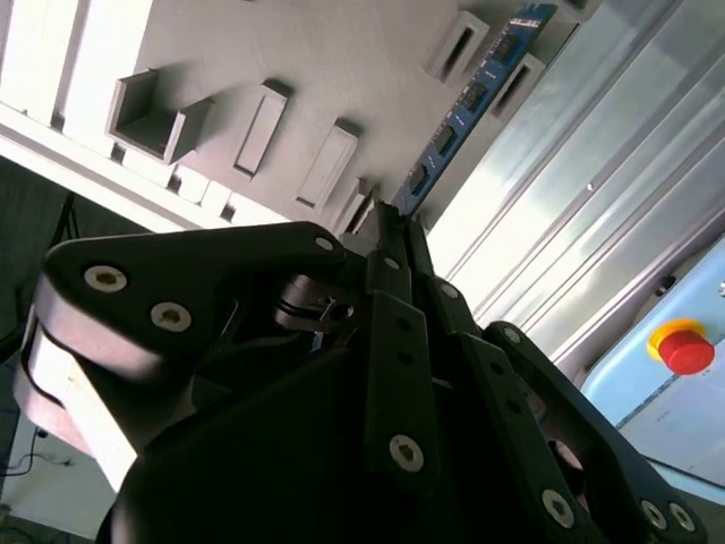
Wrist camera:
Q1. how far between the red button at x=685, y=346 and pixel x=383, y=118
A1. about 24.0 centimetres

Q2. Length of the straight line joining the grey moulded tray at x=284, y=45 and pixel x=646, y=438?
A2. about 39.5 centimetres

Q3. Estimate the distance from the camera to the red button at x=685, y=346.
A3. about 28.3 centimetres

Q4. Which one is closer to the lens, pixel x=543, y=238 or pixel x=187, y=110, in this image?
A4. pixel x=187, y=110

